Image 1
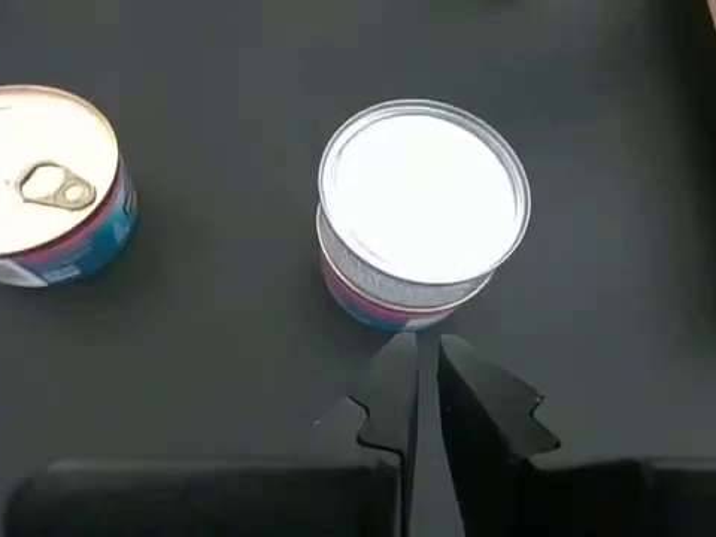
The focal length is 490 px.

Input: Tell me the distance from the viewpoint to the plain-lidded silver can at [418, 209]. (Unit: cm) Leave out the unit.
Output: 19
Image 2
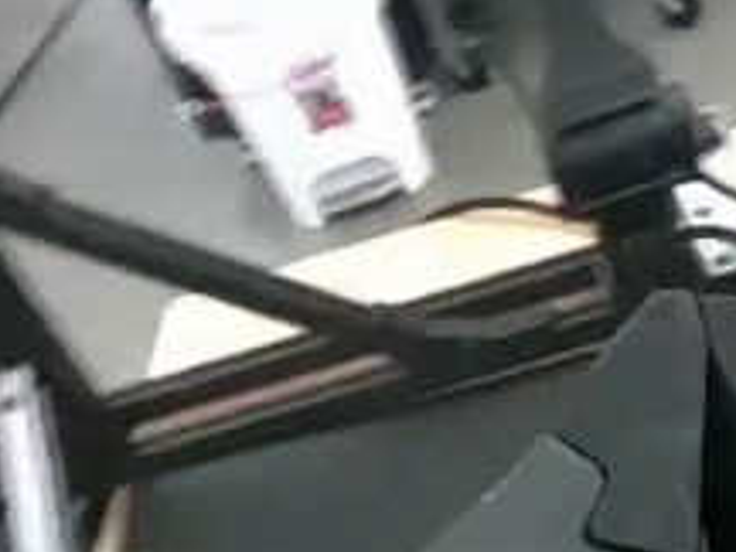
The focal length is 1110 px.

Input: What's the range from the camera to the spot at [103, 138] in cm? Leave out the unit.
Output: 326
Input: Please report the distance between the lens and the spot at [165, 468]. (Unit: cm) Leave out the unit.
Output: 72
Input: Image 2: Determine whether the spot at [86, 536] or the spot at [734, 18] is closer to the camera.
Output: spot at [86, 536]
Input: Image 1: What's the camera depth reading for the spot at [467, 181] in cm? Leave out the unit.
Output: 19
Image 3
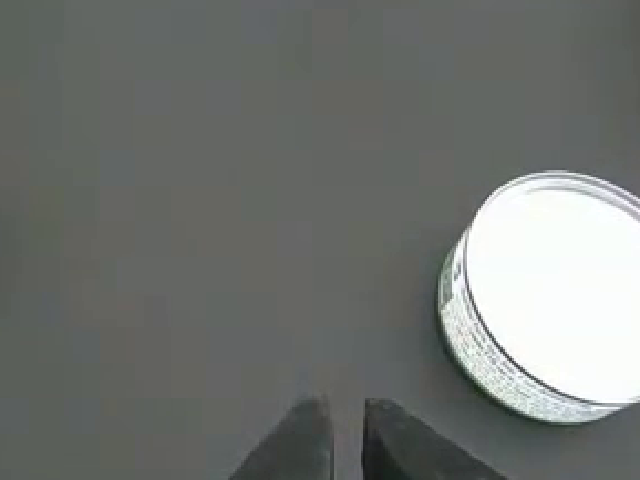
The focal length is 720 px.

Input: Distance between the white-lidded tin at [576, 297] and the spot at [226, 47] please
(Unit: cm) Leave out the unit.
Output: 17
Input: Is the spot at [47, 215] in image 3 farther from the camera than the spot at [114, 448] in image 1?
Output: Yes
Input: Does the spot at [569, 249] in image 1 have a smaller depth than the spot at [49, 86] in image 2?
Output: Yes
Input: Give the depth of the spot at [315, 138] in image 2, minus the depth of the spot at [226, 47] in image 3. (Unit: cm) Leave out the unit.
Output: 210
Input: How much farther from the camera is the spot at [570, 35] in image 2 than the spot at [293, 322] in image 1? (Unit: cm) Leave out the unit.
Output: 36
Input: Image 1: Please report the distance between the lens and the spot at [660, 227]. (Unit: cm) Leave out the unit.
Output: 29
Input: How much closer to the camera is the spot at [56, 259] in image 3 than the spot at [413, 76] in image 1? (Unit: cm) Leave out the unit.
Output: 7
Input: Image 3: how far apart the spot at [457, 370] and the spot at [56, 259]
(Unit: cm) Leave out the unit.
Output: 15
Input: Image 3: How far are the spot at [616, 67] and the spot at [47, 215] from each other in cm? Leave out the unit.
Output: 26
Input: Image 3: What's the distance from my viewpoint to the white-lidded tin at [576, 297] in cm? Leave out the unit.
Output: 24
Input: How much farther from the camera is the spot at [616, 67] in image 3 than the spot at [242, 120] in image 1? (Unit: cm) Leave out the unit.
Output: 6
